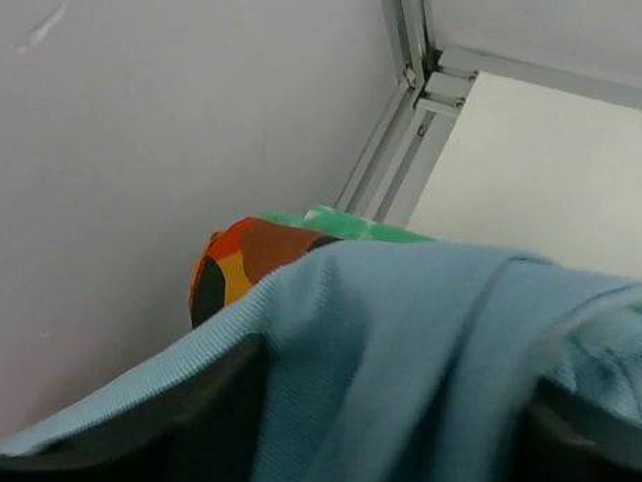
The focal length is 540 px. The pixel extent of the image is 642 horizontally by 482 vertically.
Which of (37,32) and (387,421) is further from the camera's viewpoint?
(37,32)

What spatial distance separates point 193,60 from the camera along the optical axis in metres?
0.291

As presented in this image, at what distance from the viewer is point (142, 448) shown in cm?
7.1

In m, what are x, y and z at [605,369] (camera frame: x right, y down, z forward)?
(0.059, 0.026, 0.106)

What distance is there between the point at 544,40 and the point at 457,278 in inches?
15.29

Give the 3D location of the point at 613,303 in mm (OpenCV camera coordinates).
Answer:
(59, 12, 104)

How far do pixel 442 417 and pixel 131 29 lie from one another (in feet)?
0.738

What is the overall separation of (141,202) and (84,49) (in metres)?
0.082

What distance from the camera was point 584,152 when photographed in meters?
0.405

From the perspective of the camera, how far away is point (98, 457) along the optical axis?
0.217 feet

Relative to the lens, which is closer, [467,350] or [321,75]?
[467,350]

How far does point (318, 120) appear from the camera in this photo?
1.384 feet

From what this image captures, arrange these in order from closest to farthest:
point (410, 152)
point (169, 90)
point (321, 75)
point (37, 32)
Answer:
1. point (37, 32)
2. point (169, 90)
3. point (321, 75)
4. point (410, 152)

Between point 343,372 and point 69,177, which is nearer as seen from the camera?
point 343,372

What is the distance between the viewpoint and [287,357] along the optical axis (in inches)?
4.95

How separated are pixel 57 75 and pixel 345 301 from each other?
17.4 cm

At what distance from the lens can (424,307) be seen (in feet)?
0.371

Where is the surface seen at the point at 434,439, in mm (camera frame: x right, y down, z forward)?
(23, 40, 104)

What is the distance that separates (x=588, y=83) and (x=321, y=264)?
399mm

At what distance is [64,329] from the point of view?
0.275m

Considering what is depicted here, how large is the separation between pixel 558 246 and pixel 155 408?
1.157 ft

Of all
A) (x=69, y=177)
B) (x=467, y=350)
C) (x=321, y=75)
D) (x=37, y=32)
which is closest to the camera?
(x=467, y=350)

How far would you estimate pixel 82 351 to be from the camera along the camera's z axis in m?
0.290
